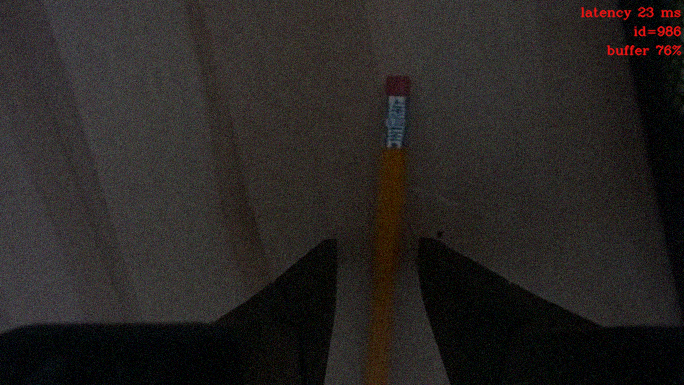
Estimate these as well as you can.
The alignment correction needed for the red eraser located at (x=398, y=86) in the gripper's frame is 0.4cm to the right and 5.0cm up.
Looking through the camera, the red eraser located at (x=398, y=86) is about 9.4cm away.
